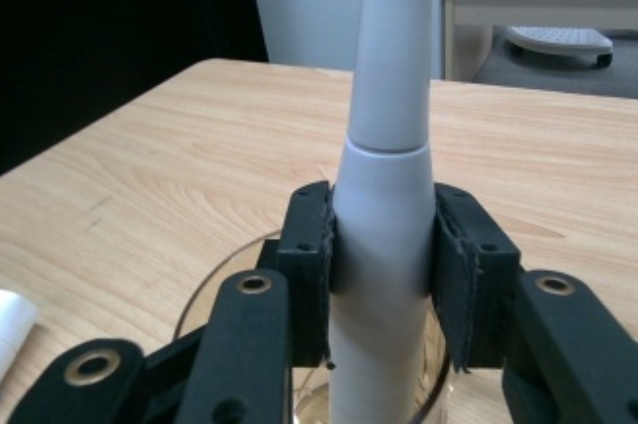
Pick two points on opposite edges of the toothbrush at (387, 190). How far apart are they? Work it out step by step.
True size: about 2.0 cm
Edges: (335, 189), (433, 192)
Apparent size = sqrt((433 - 335)^2 + (192 - 189)^2) = 98 px
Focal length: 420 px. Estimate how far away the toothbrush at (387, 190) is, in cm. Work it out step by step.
Distance = focal length * true size / apparent size = 420 * 2.0 / 98 = 8.6 cm
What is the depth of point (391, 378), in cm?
9.8
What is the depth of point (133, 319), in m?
0.251
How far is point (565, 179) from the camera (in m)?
0.292
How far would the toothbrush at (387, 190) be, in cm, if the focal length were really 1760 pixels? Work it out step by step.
Distance = focal length * true size / apparent size = 1760 * 2.0 / 98 = 35.9 cm
